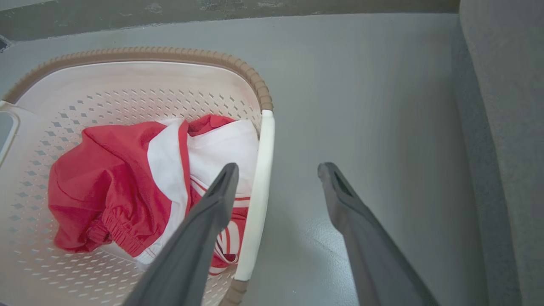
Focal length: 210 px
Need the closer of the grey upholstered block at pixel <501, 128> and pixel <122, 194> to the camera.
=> the grey upholstered block at pixel <501, 128>
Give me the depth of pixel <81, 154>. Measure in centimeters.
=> about 23.8 centimeters
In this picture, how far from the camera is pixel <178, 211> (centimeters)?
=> about 23.1 centimeters
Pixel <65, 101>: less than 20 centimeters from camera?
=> no
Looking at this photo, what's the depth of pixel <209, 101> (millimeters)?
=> about 244 millimeters
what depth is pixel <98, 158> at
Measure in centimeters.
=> about 23.5 centimeters
